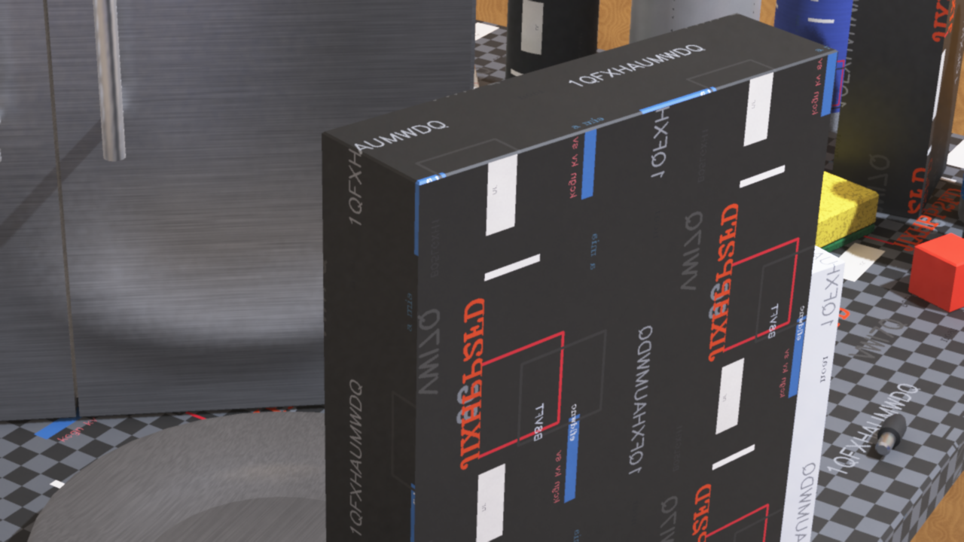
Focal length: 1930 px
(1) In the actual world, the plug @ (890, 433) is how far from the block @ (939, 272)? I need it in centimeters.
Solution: approximately 18.0 cm
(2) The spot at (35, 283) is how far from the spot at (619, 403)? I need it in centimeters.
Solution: approximately 38.3 cm
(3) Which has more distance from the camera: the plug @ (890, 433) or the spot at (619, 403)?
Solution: the plug @ (890, 433)
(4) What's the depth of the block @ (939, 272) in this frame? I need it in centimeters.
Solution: approximately 118.8 cm
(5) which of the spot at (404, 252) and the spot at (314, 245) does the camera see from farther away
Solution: the spot at (314, 245)
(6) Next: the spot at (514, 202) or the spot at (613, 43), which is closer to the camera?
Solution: the spot at (514, 202)
